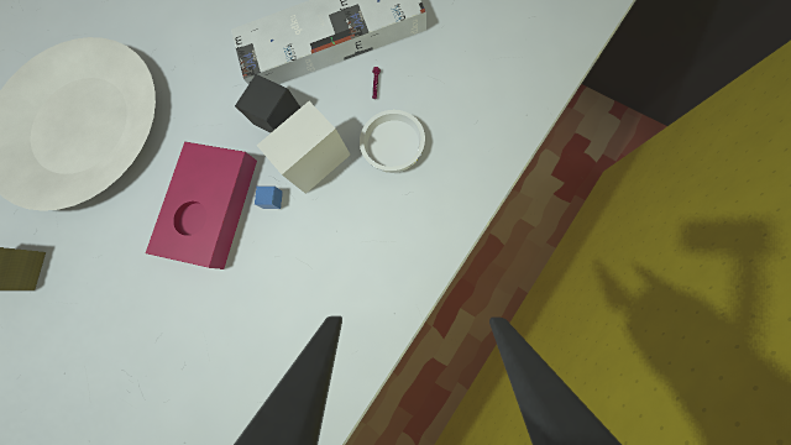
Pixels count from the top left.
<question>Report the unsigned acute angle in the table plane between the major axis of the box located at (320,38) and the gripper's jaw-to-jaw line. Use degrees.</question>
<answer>19</answer>
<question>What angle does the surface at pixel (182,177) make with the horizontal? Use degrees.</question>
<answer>0</answer>
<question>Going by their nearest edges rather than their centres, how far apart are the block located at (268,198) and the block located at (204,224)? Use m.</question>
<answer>0.02</answer>
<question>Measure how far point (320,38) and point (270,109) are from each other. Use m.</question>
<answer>0.09</answer>
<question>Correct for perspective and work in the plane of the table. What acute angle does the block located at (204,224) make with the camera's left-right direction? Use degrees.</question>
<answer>78</answer>
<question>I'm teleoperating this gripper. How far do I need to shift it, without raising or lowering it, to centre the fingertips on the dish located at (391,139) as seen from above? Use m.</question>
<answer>0.16</answer>
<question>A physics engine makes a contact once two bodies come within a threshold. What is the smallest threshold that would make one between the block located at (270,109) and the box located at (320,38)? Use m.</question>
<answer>0.01</answer>
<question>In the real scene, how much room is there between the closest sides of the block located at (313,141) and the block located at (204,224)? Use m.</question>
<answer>0.03</answer>
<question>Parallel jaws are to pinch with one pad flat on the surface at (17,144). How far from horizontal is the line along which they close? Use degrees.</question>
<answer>69</answer>
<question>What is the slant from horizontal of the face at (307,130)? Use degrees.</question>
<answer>0</answer>
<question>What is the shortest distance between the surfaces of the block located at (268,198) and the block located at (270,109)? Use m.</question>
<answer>0.06</answer>
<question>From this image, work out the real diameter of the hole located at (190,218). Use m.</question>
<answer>0.03</answer>
